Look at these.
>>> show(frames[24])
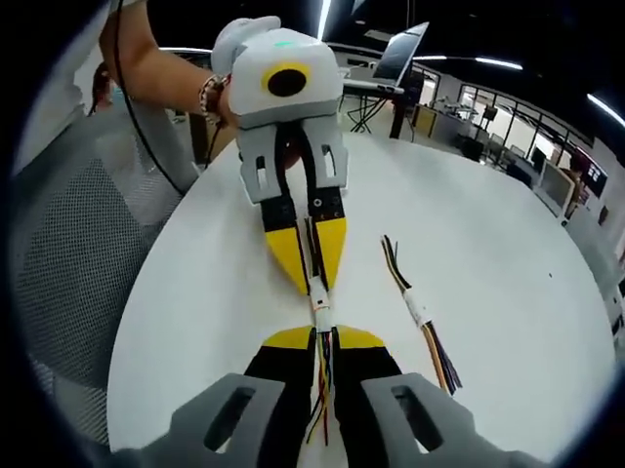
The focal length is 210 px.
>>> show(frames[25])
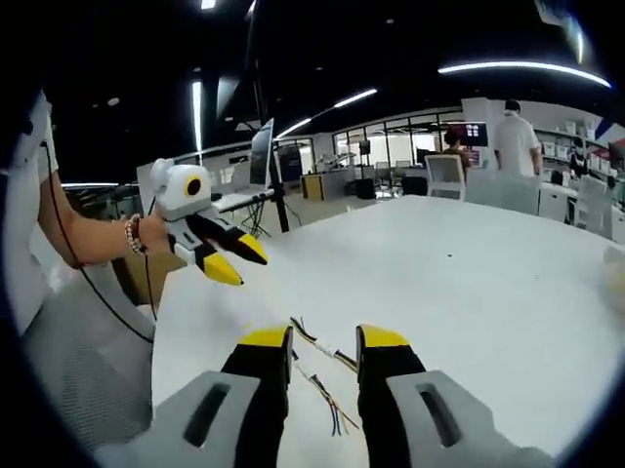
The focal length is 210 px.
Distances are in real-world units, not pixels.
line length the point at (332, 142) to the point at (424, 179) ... 297.7cm
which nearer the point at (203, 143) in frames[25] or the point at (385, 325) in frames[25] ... the point at (385, 325) in frames[25]
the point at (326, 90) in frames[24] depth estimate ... 10.4cm
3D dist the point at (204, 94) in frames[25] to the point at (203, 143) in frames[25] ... 245.9cm
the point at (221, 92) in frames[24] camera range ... 15.3cm
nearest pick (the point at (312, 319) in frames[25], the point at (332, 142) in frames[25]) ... the point at (312, 319) in frames[25]
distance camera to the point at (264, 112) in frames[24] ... 11.3cm
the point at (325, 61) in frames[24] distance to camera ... 8.3cm
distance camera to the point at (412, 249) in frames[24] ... 20.3cm
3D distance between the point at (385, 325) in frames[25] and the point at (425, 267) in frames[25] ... 17.8cm
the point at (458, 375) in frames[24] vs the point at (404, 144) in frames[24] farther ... the point at (404, 144) in frames[24]
